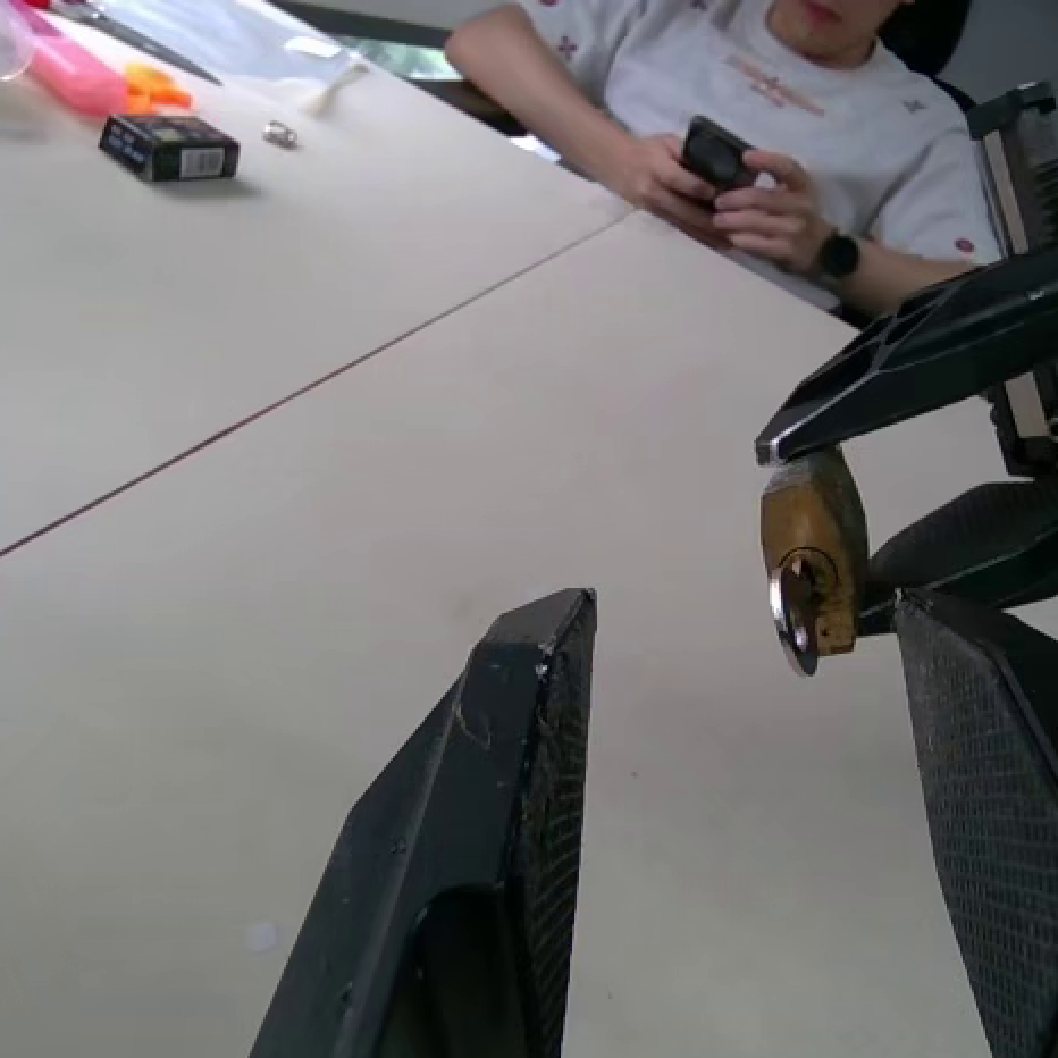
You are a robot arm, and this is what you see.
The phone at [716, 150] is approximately 6.6 cm in width.
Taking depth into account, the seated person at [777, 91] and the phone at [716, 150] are 22.8 cm apart.
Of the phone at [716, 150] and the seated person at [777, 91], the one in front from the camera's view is the phone.
